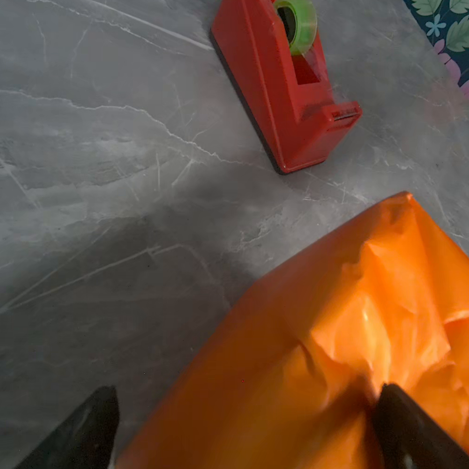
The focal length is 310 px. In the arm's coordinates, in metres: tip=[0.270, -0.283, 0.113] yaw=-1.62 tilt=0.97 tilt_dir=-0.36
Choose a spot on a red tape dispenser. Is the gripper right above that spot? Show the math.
Red tape dispenser: at (284, 73)
Going straight down, the gripper lands at: (253, 399)
Error right in the image ≈ 0.048 m
Error up in the image ≈ 0.203 m
Image right, in the arm's axes = (cos(yaw), sin(yaw)) = (cos(-1.62), sin(-1.62)) = (-0.049, -0.999)
Image up, in the arm's axes = (-sin(yaw), cos(yaw)) = (0.999, -0.049)
Move = error right × image right + error up × image up = 0.048 × (-0.049, -0.999) + 0.203 × (0.999, -0.049) = (0.200, -0.058) m
New position = tip + move = (0.270, -0.283) + (0.200, -0.058) = (0.470, -0.341) m
Length of the move = √(0.200² + (-0.058)²) = 0.208 m
Lined up (within 0.02 m)? 0.208 ≥ 0.02, so no
